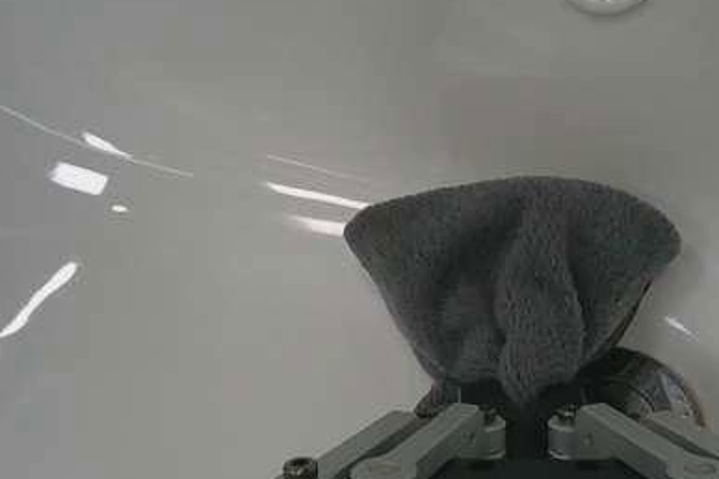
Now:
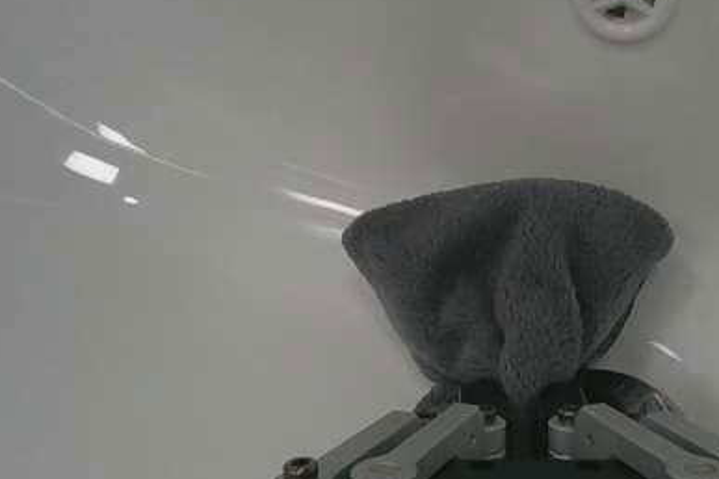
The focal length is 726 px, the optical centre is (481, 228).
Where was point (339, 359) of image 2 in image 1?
[339, 354]
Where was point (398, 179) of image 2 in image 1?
[388, 167]
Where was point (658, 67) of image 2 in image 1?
[647, 41]
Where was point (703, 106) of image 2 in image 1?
[696, 79]
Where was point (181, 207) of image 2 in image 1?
[174, 205]
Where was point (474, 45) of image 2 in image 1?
[454, 26]
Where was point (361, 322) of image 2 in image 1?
[359, 315]
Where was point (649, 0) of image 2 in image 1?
out of view
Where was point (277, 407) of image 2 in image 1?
[281, 405]
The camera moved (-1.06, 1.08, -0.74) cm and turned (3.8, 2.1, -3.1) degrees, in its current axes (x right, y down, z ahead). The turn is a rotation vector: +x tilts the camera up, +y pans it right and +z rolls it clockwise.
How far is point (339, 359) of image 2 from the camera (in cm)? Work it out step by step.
In image 1: (339, 354)
Lens distortion: small
Without the rotation = (339, 354) rotated by (-3.8, -2.1, 3.1) degrees = (301, 397)
Shift in x = 301 - 339 = -38 px
Pixels from centre = 301 - 481 = -180 px
Depth = (focal length * move right - pixels from centre * move ahead) / shift = (726 * (-1.06) - (-180) * (-0.74)) / (-38) = (-769.56 - 133.2) / (-38) = -902.76 / (-38) = 23.8 cm
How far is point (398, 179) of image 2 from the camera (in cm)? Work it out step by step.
In image 1: (388, 167)
Lens distortion: small
Without the rotation = (388, 167) rotated by (-3.8, -2.1, 3.1) degrees = (363, 209)
Shift in x = 363 - 398 = -35 px
Pixels from centre = 363 - 481 = -118 px
Depth = (focal length * move right - pixels from centre * move ahead) / shift = (726 * (-1.06) - (-118) * (-0.74)) / (-35) = (-769.56 - 87.32) / (-35) = -856.88 / (-35) = 24.5 cm
